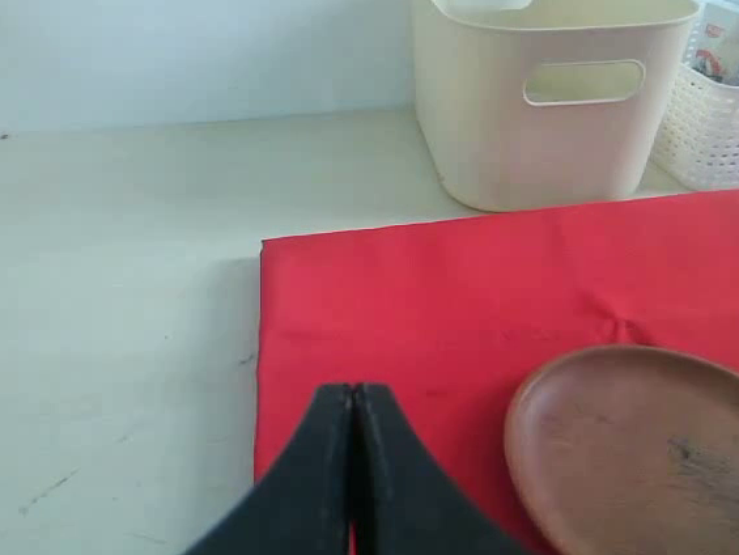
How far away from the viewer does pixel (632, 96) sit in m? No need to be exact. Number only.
0.43
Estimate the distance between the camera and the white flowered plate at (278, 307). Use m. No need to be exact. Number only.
can't see any white flowered plate
